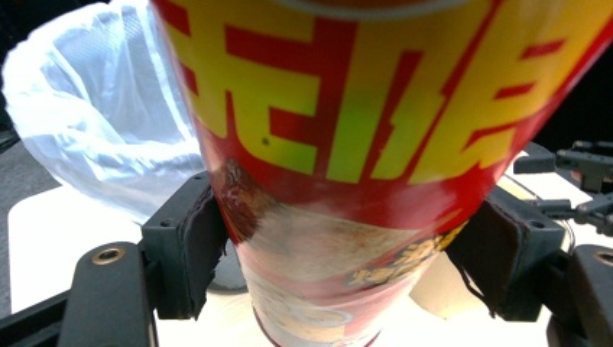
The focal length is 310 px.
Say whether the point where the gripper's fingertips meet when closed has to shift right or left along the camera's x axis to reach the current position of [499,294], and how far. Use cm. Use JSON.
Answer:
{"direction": "right", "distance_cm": 3.7}

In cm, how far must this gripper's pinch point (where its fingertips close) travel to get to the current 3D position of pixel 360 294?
4.3

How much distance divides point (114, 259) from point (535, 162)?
1.417 feet

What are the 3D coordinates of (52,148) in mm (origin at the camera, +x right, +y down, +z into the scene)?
(-144, -14, 176)

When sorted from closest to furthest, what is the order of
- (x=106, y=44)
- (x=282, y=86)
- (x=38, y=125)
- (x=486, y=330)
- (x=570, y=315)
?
1. (x=282, y=86)
2. (x=570, y=315)
3. (x=38, y=125)
4. (x=106, y=44)
5. (x=486, y=330)

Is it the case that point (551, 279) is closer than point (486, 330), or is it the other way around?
point (551, 279)

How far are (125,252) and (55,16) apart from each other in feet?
6.24

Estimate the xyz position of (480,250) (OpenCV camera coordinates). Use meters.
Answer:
(0.047, 0.021, 0.082)

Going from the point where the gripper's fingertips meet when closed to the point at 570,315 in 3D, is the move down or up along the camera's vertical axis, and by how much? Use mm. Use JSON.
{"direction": "down", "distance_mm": 23}

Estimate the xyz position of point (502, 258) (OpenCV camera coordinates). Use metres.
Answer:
(0.048, 0.021, 0.075)

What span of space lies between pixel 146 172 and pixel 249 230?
0.14m

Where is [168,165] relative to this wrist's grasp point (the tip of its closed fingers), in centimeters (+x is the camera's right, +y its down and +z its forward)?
(-8.9, -1.1, 6.6)

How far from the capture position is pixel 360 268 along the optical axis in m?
0.07

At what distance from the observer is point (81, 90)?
0.25 metres

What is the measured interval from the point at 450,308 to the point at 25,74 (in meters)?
0.47

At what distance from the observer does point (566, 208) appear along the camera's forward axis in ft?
1.00

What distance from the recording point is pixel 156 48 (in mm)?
320

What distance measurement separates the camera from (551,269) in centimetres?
6.9

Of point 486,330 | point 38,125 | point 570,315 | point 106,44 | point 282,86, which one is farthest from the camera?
point 486,330

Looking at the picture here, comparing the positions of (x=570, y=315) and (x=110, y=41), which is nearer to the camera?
(x=570, y=315)

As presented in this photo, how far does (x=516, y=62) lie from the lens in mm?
36

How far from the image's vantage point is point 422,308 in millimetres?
392

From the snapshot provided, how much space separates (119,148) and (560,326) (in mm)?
200

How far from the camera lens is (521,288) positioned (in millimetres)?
73

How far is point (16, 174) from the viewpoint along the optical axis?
125.6 cm

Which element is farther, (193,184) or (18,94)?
(18,94)

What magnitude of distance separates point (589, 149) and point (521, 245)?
404mm
